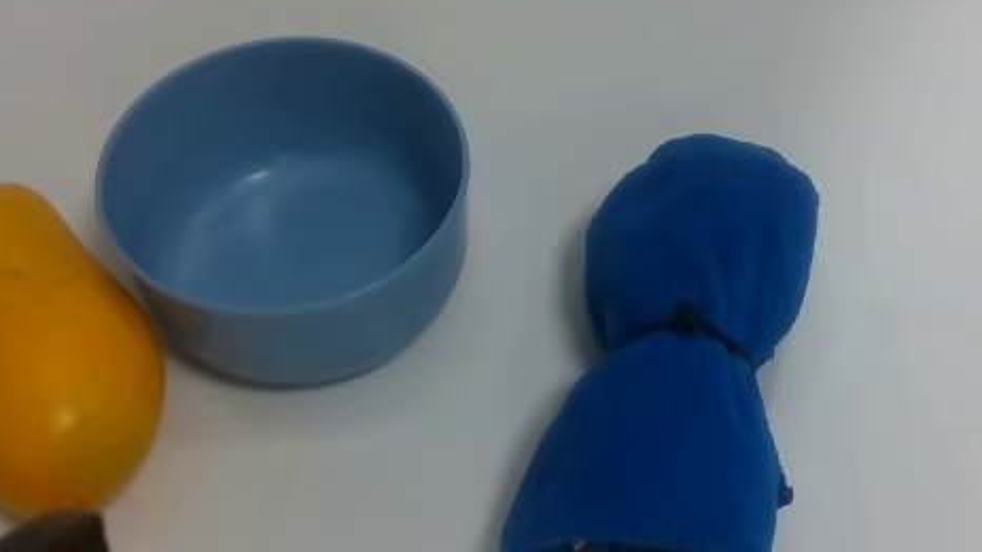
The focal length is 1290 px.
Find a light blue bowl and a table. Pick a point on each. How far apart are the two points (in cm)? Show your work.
Light blue bowl: at (285, 228), depth ~ 45.7 cm
Table: at (966, 474), depth ~ 42.2 cm
Difference across the image ~ 24.5 cm
Depth difference = 45.7 - 42.2 = 3.5 cm
Total distance = sqrt(difference across the image**2 + depth difference**2) = sqrt(24.5**2 + 3.5**2) = 24.7 cm
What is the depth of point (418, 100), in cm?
44.1
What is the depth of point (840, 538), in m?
0.405
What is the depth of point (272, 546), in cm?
39.0
